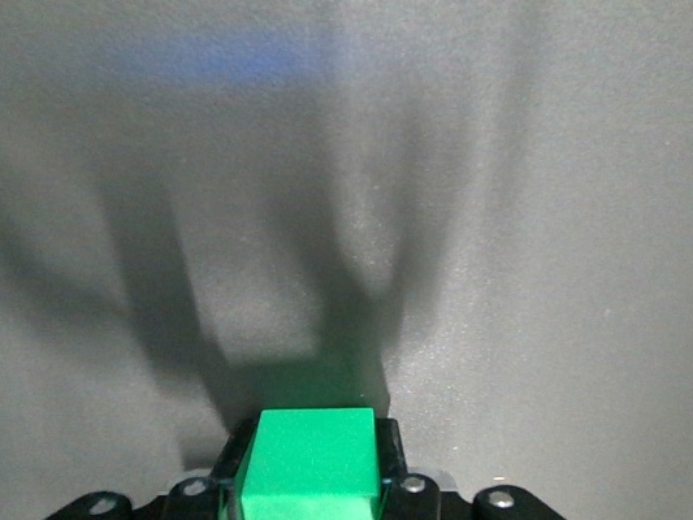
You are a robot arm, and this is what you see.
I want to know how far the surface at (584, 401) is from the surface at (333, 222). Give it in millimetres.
103 mm
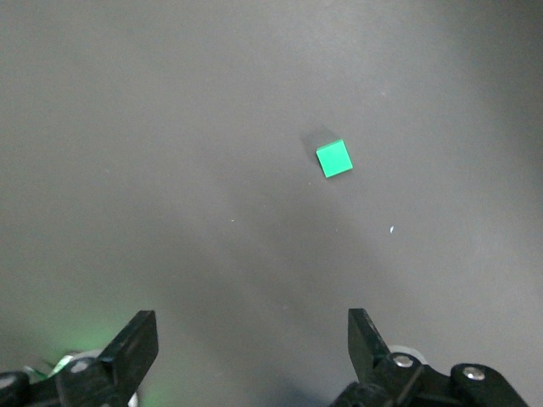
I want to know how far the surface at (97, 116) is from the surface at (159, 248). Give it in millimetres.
216 mm
